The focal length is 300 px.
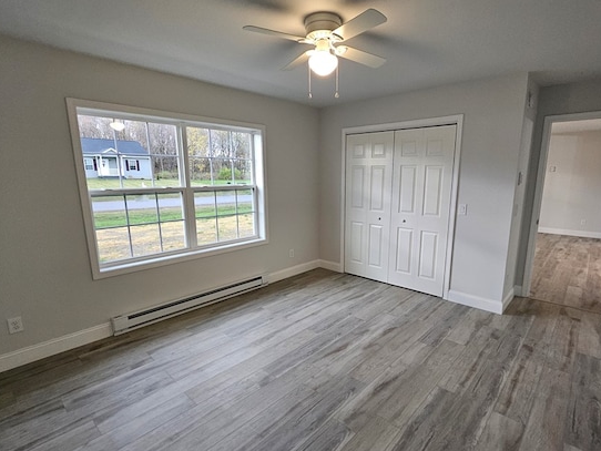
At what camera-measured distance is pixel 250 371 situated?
2.36 m

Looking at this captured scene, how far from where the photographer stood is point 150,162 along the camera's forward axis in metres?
3.22

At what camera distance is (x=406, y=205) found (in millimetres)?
3825

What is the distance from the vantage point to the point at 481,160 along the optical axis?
3138 millimetres

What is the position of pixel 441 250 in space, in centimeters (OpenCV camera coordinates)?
(172, 31, 354)

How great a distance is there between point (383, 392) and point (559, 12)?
2.64 meters

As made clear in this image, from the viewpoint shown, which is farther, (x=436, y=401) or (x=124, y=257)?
(x=124, y=257)

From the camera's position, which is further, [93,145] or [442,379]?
[93,145]

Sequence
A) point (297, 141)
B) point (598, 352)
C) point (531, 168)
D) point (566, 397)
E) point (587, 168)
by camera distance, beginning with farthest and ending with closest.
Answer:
point (587, 168) > point (297, 141) > point (531, 168) > point (598, 352) > point (566, 397)

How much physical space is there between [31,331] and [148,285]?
2.98 feet

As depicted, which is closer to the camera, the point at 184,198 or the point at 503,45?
the point at 503,45

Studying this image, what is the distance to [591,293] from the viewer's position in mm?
3572

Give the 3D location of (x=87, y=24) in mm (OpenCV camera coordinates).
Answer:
(-1392, -1315, 2179)

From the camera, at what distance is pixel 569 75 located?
9.32 ft

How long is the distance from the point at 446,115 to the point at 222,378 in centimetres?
343

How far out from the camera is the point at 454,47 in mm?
2305

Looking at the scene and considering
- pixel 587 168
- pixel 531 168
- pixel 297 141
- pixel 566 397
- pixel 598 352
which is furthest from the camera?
pixel 587 168

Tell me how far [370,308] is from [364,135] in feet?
7.60

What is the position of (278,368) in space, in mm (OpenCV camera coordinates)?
(-162, 1145, 2386)

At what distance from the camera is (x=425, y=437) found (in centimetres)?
168

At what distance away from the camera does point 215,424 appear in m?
1.87

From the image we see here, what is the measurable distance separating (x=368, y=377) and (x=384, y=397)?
0.73 feet

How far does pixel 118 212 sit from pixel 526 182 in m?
4.31
